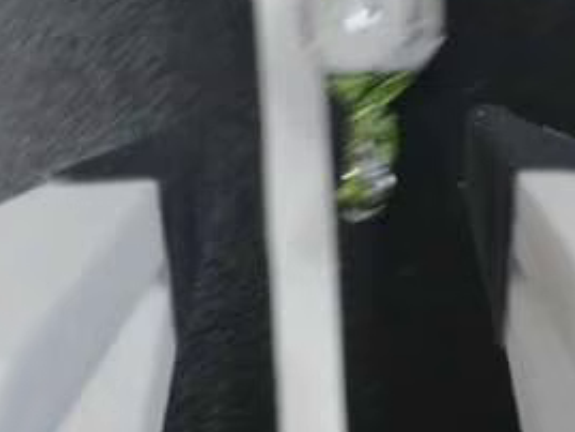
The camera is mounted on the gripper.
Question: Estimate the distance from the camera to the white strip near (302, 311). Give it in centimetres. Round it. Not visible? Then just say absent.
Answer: From the lens, the white strip near (302, 311) is about 21 centimetres away.

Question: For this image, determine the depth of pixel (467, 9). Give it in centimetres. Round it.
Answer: Pixel (467, 9) is at a depth of 21 centimetres.

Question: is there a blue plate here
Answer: No

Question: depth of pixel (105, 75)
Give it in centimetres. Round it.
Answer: By my estimate, pixel (105, 75) is 22 centimetres from the camera.

